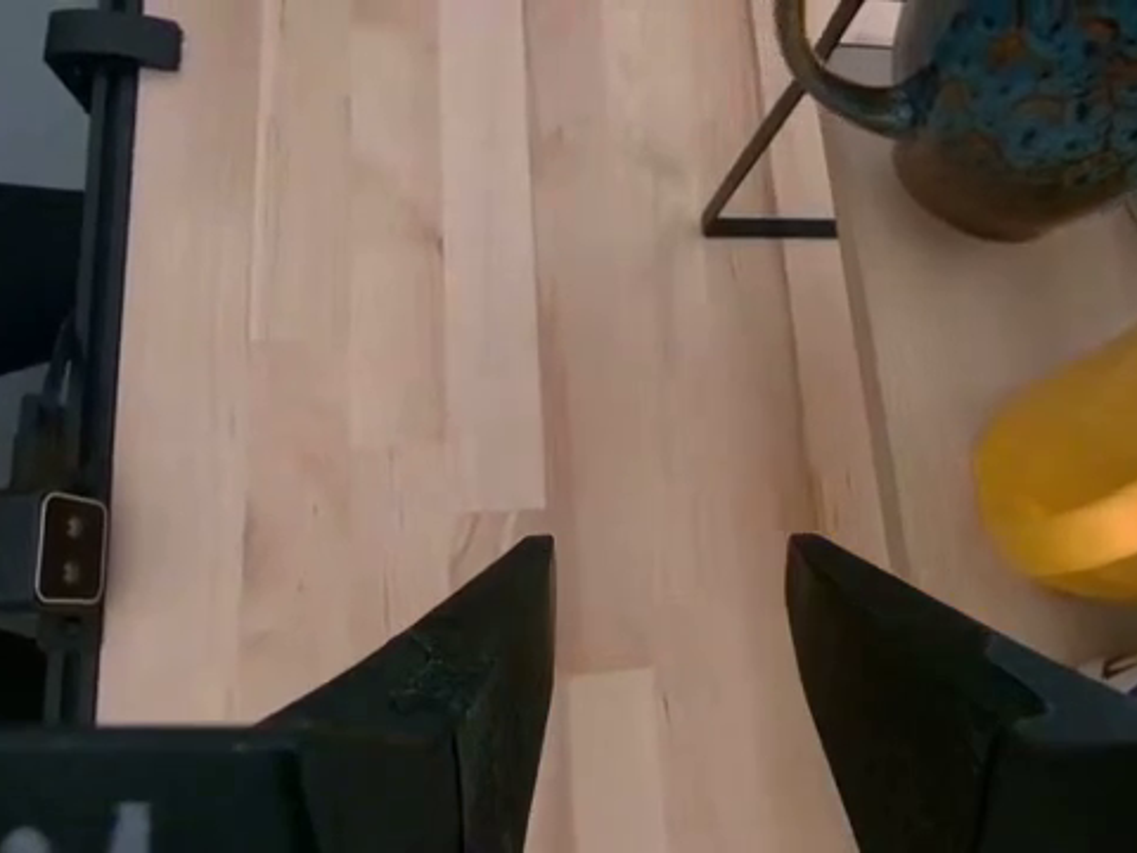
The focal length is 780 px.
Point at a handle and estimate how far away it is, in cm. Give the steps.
Location: (1116, 529)
Edge pixels: (1096, 500), (1120, 560)
Size in the image = √((1120 - 1096)² + (560 - 500)²) = 65 px
Physical size ≈ 1.3 cm
Depth = focal length · physical size / size in the image = 780 · 1.3 / 65 = 15.6 cm
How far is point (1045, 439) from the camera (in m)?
0.220
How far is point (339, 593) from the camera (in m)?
0.349
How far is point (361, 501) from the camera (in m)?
0.360
